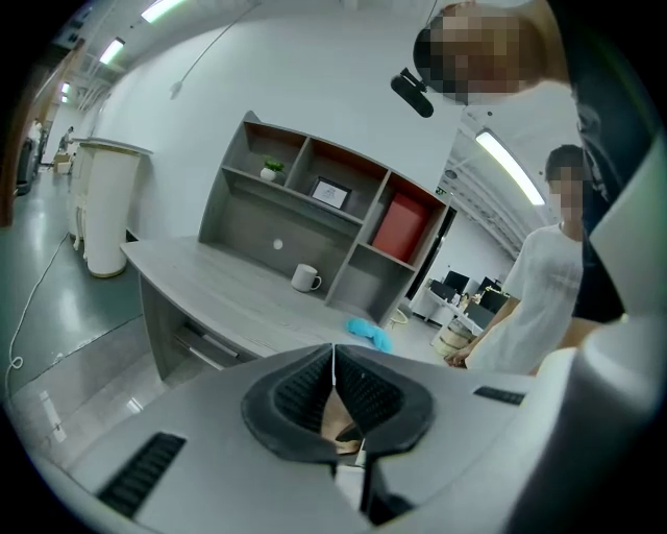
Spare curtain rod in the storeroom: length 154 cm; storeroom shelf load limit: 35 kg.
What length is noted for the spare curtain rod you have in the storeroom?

The spare curtain rod is noted as 154 cm long.

What's the distance to point (468, 269) from the camera position? Roughly is fine.

That's 3.2m.

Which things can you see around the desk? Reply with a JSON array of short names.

["desk", "shelf unit", "mug", "potted plant", "picture frame", "red book or folder", "cloth", "people", "ceiling lights", "monitors", "gripper jaws"]

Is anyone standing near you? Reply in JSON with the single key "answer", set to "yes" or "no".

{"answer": "yes"}

closer to camera: point (435, 293) or point (225, 315)?

Point (225, 315) is nearer the lens.

Pick the nearer of the white mug at (305, 275) and point (290, 310).

Point (290, 310) is closest.

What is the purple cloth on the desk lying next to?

The cloth is blue, not purple.

Compared with point (242, 331), is point (439, 332) closer to the camera?

nope

